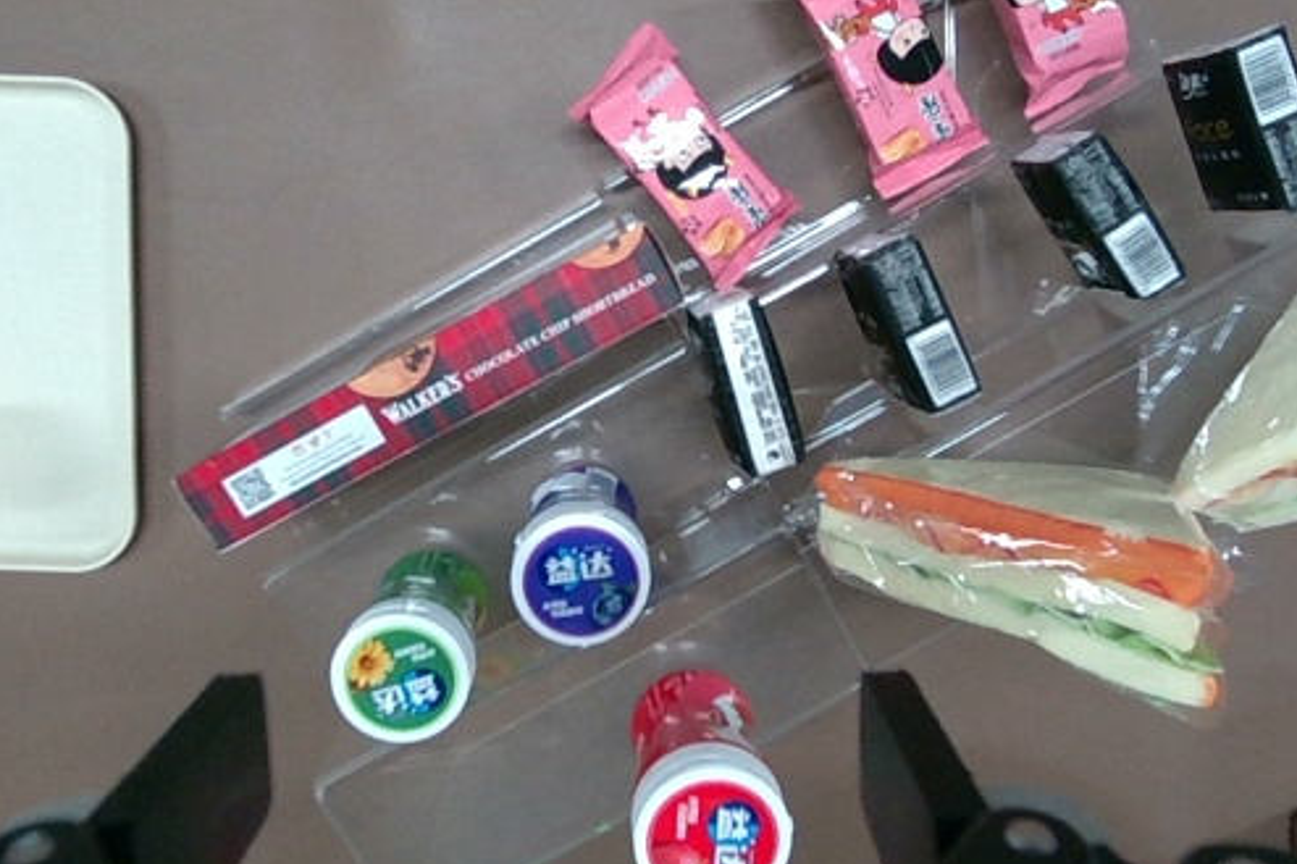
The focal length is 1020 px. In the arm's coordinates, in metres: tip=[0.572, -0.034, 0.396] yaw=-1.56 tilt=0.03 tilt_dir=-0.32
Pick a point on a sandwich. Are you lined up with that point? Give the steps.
Sandwich: pixel (1072, 558)
Where the gripper would land: (615, 363)
Error right in the picture ~ 0.157 m
Error up in the picture ~ -0.043 m
Picture right, in the arm's axes = (cos(yaw), sin(yaw)) = (cos(-1.56), sin(-1.56)) = (0.011, -1.000)
Picture up, in the arm's axes = (-sin(yaw), cos(yaw)) = (1.000, 0.011)
Move = error right * picture right + error up * picture up = 0.157 * (0.011, -1.000) + (-0.043) * (1.000, 0.011) = (-0.041, -0.157) m
Goal = tip + move = (0.572, -0.034) + (-0.041, -0.157) = (0.531, -0.191) m
Length of the move = sqrt((-0.041)**2 + (-0.157)**2) = 0.162 m
Lined up (within 0.02 m)? 0.162 >= 0.02, so no
